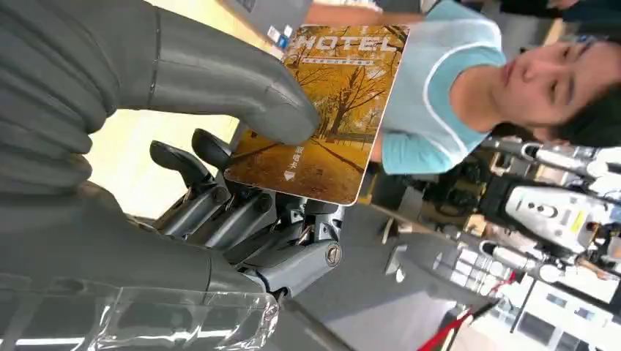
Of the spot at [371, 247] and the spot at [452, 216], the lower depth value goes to the spot at [452, 216].
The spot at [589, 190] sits 1.6 meters from the camera.
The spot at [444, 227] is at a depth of 1.9 meters.
